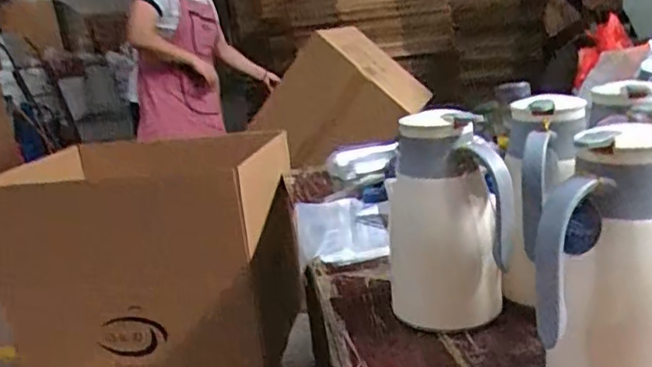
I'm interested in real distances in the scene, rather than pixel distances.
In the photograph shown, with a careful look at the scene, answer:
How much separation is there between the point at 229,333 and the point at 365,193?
428mm

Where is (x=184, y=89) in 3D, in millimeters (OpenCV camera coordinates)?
(-567, -374, 2420)

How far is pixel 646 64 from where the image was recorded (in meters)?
1.194

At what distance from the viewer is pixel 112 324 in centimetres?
131.8

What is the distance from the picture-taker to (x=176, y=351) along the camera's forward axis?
130.3 cm

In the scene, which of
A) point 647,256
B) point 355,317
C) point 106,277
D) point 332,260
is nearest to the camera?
point 647,256

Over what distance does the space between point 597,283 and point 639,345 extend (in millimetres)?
67

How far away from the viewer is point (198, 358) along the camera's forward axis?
1294 mm

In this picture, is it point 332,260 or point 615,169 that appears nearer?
point 615,169

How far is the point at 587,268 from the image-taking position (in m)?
0.526

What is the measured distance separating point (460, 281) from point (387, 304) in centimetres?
12.0

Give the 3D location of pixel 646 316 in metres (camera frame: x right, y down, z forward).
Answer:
(0.277, 0.115, 0.525)

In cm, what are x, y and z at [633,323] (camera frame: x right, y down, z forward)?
(26.9, 12.2, 53.0)

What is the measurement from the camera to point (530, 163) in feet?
2.314

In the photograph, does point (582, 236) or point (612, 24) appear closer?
point (582, 236)

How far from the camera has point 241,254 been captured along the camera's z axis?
1391 millimetres

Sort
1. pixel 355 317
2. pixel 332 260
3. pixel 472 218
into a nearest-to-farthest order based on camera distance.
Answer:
1. pixel 472 218
2. pixel 355 317
3. pixel 332 260

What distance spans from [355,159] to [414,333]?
684 mm

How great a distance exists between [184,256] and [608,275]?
1.107 meters

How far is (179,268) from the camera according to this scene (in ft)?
4.825

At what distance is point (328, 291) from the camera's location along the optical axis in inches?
33.31

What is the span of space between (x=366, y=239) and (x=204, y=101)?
4.940ft
